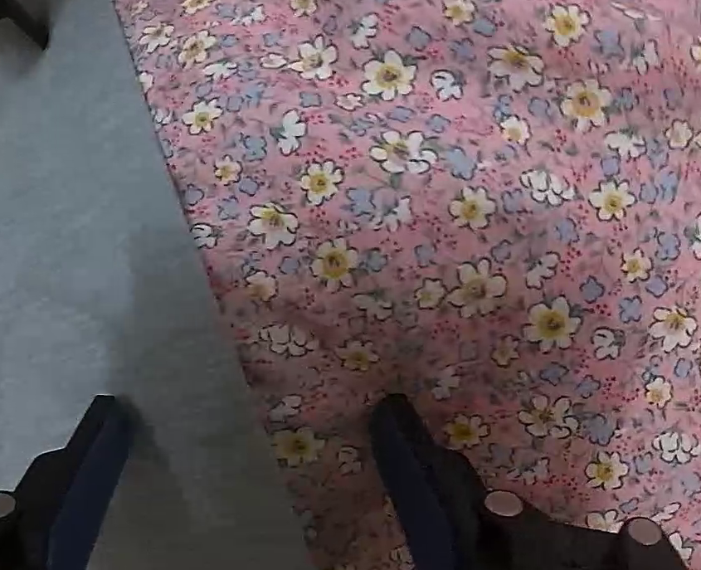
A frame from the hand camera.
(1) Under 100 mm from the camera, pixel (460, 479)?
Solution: Yes
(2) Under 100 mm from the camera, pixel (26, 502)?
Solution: Yes
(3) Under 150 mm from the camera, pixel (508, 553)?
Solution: Yes
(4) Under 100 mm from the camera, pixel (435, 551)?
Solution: Yes
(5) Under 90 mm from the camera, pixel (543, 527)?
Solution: Yes
